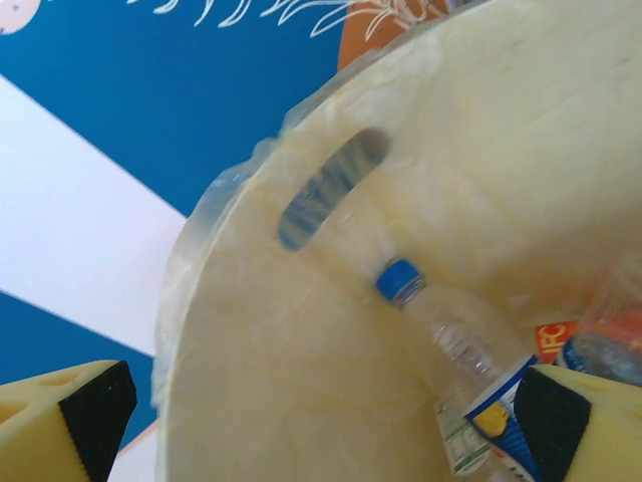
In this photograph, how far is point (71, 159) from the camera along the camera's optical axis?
24.6 cm

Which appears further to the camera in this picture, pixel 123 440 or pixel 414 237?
pixel 123 440

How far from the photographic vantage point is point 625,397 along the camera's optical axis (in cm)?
7.4

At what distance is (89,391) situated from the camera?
0.257 feet

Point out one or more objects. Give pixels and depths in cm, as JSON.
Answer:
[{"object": "blue-capped bottle", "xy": [401, 281], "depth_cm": 23.4}]

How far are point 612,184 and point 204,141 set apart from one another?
0.25m

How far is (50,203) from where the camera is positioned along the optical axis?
0.25 meters

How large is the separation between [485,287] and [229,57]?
0.748ft

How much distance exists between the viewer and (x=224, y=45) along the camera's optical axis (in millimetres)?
246

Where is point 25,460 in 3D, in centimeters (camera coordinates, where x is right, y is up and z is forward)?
(-4.7, -3.5, 6.2)

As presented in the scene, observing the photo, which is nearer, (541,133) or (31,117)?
(541,133)

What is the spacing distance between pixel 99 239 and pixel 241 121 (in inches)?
5.18

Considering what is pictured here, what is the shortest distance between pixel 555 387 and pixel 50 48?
27.2 centimetres

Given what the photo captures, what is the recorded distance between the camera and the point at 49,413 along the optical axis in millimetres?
67

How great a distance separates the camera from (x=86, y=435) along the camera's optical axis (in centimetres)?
7.8

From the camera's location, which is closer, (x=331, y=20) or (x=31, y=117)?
(x=31, y=117)

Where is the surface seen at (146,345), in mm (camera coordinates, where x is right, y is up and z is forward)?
(-152, -93, 347)

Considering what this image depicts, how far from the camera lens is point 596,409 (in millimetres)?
70
